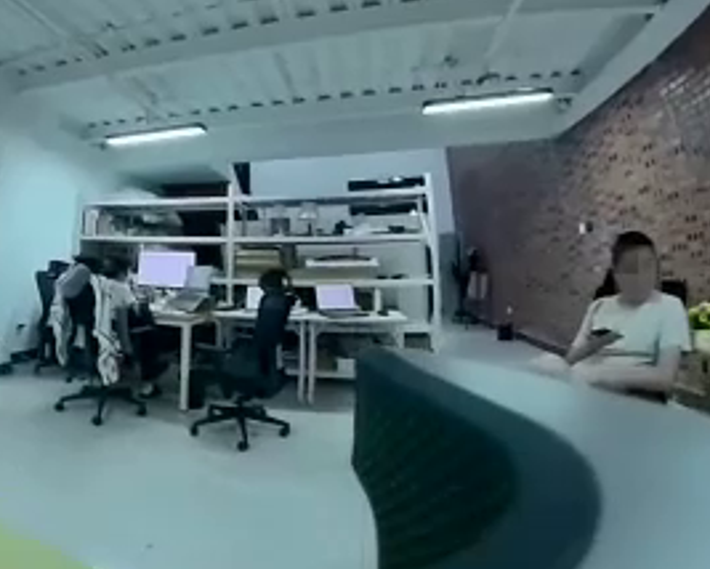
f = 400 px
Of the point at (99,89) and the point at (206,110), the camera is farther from the point at (206,110).
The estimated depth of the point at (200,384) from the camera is 3.14 m.
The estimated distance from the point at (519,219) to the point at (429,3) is 4.05 m.
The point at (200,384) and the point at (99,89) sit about 2.92 m from each other.
